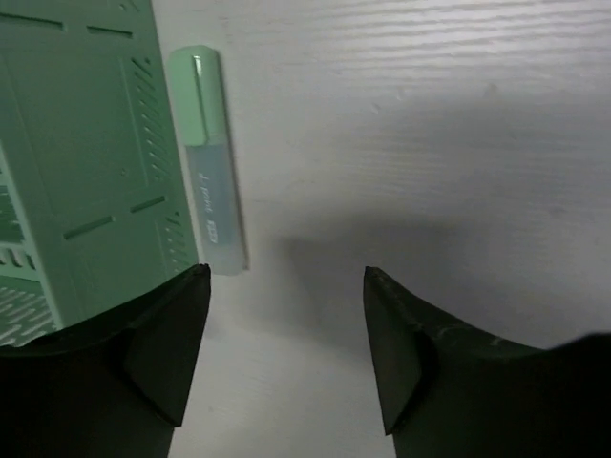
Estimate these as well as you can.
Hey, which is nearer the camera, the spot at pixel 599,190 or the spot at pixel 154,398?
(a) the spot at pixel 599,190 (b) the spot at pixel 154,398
b

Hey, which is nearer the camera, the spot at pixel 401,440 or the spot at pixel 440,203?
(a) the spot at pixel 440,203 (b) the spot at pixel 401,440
b

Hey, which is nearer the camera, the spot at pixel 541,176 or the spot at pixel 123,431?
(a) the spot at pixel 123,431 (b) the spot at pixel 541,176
a

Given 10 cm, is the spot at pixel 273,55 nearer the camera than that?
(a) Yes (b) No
b

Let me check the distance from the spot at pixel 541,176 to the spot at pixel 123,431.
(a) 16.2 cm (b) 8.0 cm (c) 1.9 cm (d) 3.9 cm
a

